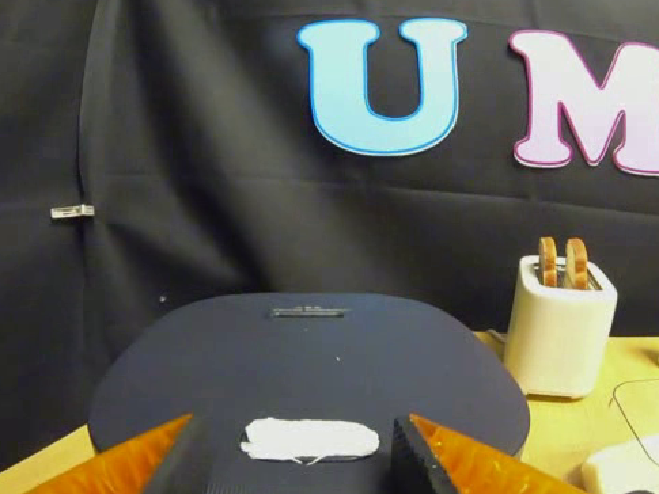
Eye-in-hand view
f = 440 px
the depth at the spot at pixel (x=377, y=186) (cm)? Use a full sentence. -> The spot at pixel (x=377, y=186) sits 82 centimeters from the camera.
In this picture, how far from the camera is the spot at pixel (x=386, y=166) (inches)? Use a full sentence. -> The spot at pixel (x=386, y=166) lies at roughly 32 inches from the camera.
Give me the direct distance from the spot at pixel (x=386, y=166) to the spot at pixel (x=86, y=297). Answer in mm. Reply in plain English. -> Straight-line distance, the spot at pixel (x=386, y=166) to the spot at pixel (x=86, y=297): 738 millimeters.
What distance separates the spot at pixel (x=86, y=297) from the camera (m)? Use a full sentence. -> The spot at pixel (x=86, y=297) appears at a camera distance of 0.88 meters.
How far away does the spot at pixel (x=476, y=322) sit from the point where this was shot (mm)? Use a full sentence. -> Along the camera's viewing axis, the spot at pixel (x=476, y=322) is 828 millimeters out.
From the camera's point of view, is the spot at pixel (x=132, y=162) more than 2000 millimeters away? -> No
